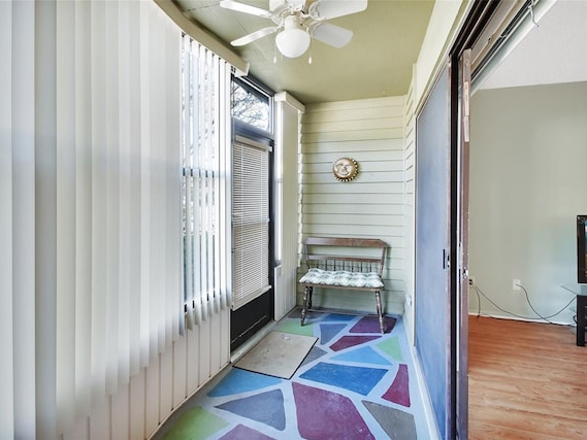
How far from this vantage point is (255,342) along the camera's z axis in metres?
3.00

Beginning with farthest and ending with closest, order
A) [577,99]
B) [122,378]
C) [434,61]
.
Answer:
[577,99]
[434,61]
[122,378]

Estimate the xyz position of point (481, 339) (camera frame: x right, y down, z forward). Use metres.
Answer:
(1.78, 1.13, 3.05)

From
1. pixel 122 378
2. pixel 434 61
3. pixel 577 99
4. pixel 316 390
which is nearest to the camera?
pixel 122 378

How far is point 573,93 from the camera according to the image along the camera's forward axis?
10.9 ft

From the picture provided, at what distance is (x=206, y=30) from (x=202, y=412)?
8.34 feet

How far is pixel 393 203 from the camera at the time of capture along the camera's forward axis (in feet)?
12.3

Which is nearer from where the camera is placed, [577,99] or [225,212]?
[225,212]

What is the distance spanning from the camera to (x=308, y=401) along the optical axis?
2121mm

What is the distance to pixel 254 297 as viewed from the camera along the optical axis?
306 cm

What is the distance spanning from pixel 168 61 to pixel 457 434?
245cm

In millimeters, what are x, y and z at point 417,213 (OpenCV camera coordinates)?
(1054, -53, 2730)

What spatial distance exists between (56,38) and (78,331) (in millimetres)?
1099

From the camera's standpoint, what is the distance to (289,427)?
188cm

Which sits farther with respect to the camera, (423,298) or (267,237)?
(267,237)

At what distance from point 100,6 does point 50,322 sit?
129 cm

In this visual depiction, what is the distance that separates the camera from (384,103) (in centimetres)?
373

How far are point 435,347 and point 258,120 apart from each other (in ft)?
8.36

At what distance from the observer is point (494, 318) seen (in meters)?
3.54

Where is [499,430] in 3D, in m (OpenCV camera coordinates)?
(1.19, 1.22, 1.86)

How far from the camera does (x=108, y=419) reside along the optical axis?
1.46 meters

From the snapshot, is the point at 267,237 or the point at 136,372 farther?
the point at 267,237

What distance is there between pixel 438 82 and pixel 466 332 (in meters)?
1.35
